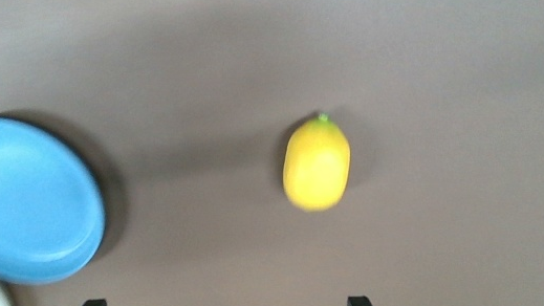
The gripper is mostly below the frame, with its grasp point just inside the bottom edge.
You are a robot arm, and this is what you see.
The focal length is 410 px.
(1) Wrist camera view: which way, up or down, to aim the gripper at the lemon at (317,166)? Answer in a sentence.
Solution: Camera frame says up.
(2) In 3D, how far are the fingertips from the blue plate at (14,199) in millimeters? Tell me briefly.
Solution: Close to 385 mm.
(3) L/R offset to the lemon at (317,166) from the tips in millimeters? Answer in a sentence.
Solution: It comes to 64 mm right.
(4) Tool tip moves 400 mm along its heading. Still short of the lemon at (317,166) afterwards? Yes or no?
Solution: no
